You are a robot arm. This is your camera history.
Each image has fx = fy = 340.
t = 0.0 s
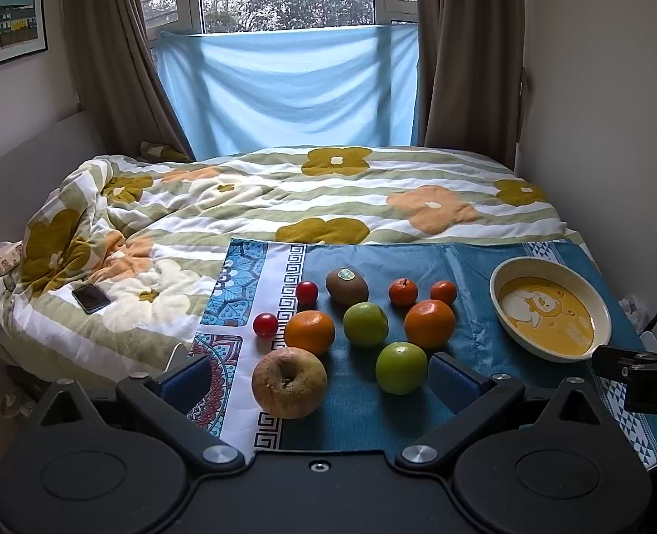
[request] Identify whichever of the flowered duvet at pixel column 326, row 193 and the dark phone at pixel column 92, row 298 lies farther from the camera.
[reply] the flowered duvet
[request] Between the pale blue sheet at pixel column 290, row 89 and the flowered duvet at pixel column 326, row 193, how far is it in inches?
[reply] 31.1 in
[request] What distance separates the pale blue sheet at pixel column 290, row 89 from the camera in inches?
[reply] 60.1 in
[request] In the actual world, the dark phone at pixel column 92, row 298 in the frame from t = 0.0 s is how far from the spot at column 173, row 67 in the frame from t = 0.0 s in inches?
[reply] 51.2 in
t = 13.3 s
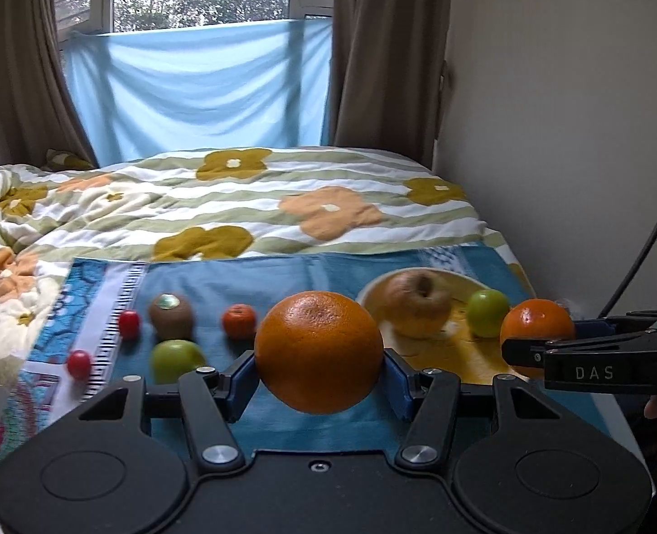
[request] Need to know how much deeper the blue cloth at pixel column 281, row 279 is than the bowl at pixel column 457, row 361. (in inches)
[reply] 3.6 in
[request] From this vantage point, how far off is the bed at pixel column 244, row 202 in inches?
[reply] 37.9 in
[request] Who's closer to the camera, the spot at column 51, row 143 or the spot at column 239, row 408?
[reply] the spot at column 239, row 408
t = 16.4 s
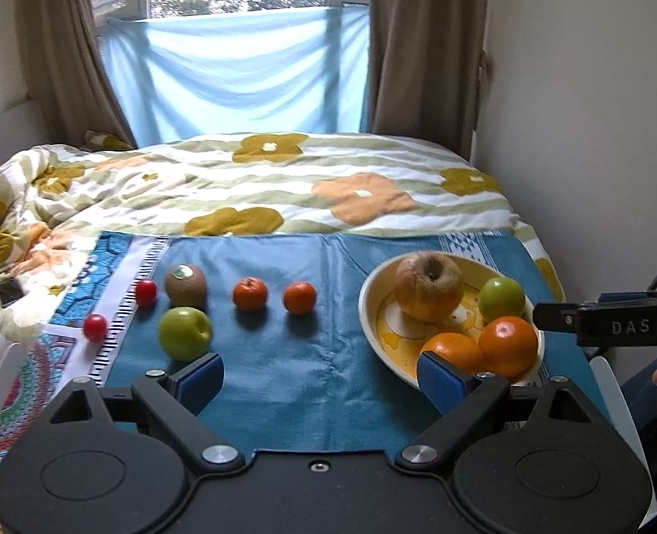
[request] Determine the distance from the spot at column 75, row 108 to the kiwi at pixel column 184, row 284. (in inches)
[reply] 67.0 in
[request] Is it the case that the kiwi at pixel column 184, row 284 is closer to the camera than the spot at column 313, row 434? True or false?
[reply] false
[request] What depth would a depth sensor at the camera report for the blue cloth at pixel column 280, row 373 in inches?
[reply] 11.9 in
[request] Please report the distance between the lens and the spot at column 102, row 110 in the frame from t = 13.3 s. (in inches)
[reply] 49.7 in
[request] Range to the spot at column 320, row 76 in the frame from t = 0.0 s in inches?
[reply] 58.8 in
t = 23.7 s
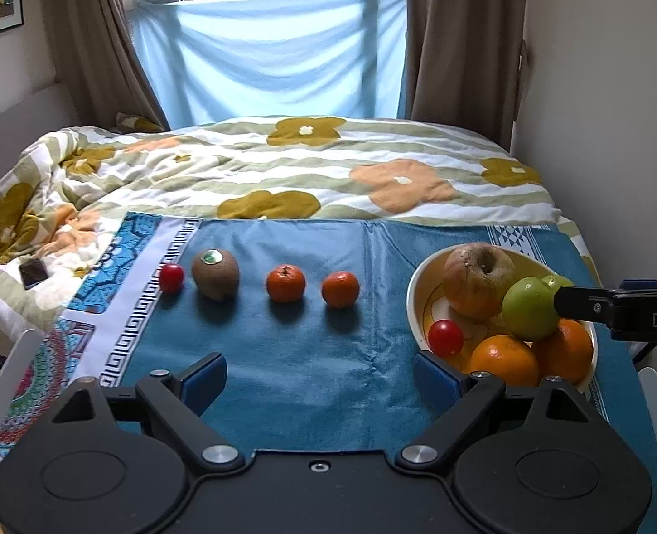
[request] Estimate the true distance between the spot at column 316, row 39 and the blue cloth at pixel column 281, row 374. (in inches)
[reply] 60.6 in
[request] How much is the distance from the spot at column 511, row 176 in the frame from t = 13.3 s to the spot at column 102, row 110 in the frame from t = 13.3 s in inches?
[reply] 71.8 in
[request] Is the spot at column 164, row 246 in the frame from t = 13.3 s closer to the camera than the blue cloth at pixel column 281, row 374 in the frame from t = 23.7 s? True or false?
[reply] false
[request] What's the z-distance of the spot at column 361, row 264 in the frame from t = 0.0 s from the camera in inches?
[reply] 20.6 in
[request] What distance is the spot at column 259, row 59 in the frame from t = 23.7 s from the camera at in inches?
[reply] 53.6 in
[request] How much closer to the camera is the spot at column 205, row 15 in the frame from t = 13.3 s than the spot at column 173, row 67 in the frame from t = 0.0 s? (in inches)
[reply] 9.3 in
